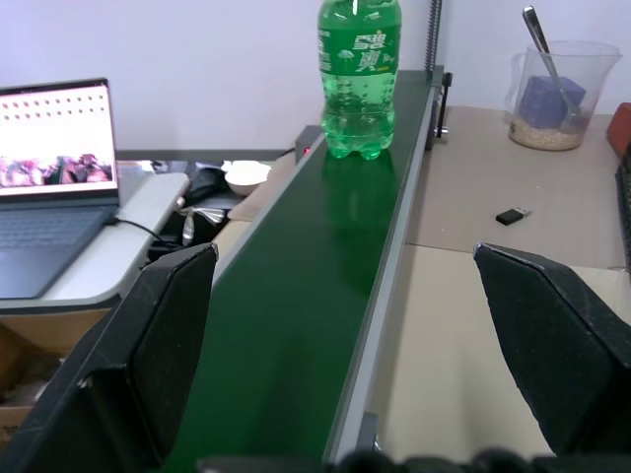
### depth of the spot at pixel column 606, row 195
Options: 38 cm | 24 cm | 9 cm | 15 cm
38 cm

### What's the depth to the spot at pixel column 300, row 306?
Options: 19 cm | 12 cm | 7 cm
19 cm

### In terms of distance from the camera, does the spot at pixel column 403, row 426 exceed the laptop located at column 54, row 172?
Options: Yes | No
No

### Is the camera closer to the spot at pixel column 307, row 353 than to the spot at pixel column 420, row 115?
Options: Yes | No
Yes

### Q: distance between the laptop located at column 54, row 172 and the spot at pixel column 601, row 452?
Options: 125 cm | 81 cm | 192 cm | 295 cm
81 cm

